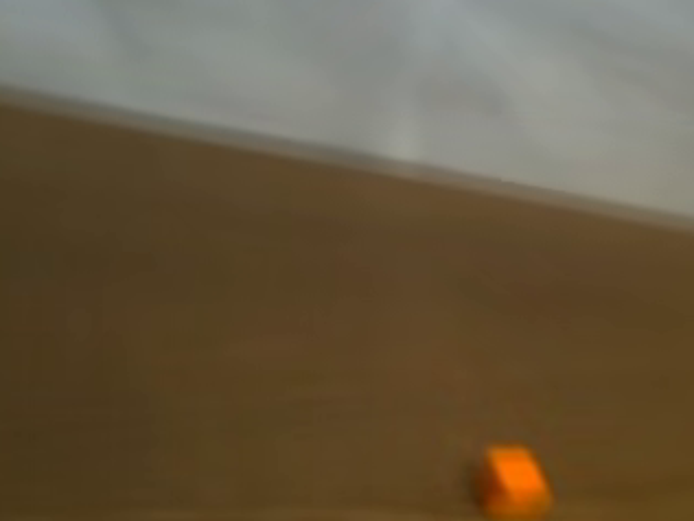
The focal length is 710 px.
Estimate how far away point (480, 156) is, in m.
0.694
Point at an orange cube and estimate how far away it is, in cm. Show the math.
Position in the image: (515, 498)
Endpoints: (516, 447), (516, 519)
Size in pixels = 519 - 447 = 72 px
Actual size ~ 4.0 cm
Depth = focal length * actual size / size in pixels = 710 * 4.0 / 72 = 39.4 cm
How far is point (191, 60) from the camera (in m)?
0.561
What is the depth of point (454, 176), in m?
0.692
